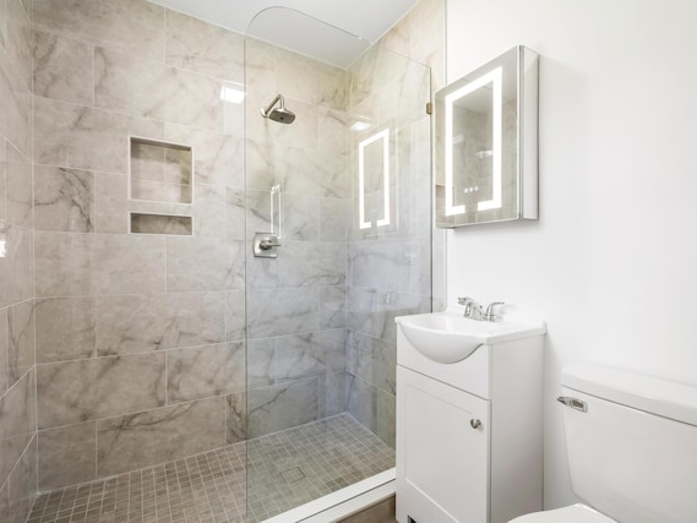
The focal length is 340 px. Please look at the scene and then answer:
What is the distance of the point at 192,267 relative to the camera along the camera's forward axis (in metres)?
2.10

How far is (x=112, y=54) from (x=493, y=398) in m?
2.53

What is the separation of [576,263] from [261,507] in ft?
5.36

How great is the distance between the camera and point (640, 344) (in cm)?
109

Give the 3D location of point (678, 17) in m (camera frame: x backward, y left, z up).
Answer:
(-1.01, -0.98, 0.72)

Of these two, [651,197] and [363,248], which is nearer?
[651,197]

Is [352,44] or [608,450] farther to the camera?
[352,44]

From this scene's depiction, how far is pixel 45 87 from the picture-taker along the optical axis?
5.69 ft

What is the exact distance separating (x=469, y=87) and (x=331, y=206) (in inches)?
33.0

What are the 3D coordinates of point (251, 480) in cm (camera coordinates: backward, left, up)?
(-155, 44, -100)

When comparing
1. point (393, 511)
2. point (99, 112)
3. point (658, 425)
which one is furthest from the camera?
point (99, 112)

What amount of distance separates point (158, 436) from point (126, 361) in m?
0.49

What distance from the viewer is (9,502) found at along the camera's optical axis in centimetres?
136

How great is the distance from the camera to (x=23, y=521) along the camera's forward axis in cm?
155

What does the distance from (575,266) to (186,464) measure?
2274mm

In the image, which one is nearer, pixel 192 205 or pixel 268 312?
pixel 268 312

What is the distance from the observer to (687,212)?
3.25 ft

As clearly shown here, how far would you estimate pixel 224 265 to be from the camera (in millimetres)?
2192

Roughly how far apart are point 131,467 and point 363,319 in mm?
1572

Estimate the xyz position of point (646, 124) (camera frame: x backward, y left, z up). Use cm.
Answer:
(-108, -94, 43)

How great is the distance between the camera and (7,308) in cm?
136

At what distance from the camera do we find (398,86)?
189 centimetres

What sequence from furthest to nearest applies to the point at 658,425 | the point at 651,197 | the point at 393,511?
the point at 393,511 > the point at 651,197 > the point at 658,425
